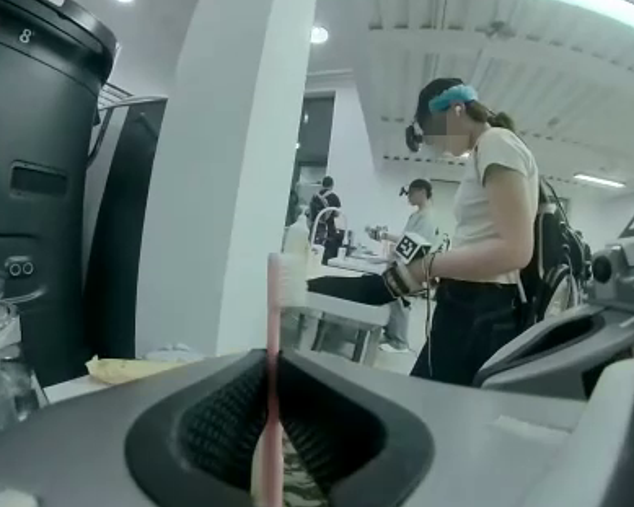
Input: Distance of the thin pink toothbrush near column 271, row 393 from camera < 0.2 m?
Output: Yes
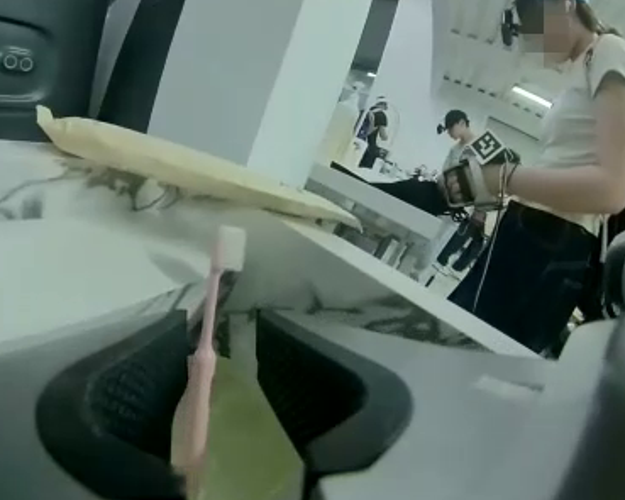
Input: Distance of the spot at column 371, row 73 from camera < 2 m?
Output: No
